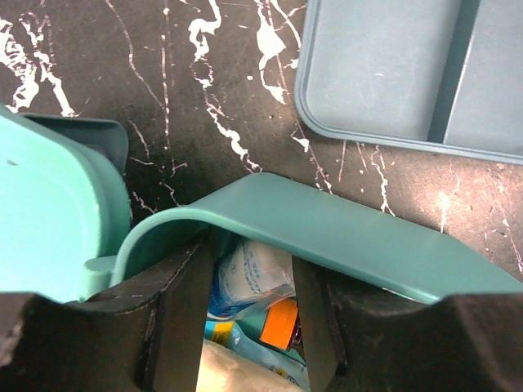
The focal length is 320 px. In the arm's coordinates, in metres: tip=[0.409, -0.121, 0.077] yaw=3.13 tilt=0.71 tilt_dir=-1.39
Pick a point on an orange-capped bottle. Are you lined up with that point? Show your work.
Orange-capped bottle: at (281, 322)
Spot straight below the gripper: (268, 211)
Error right in the image ≈ 0.013 m
Error up in the image ≈ -0.059 m
Image right, in the arm's axes = (cos(yaw), sin(yaw)) = (cos(3.13), sin(3.13)) = (-1.000, 0.012)
Image up, in the arm's axes = (-sin(yaw), cos(yaw)) = (-0.012, -1.000)
Move = error right * image right + error up * image up = 0.013 * (-1.000, 0.012) + (-0.059) * (-0.012, -1.000) = (-0.012, 0.059) m
New position = tip + move = (0.409, -0.121) + (-0.012, 0.059) = (0.397, -0.062) m
Distance to move = sqrt((-0.012)^2 + 0.059^2) = 0.060 m
Lined up (within 0.02 m)? 0.060 >= 0.02, so no
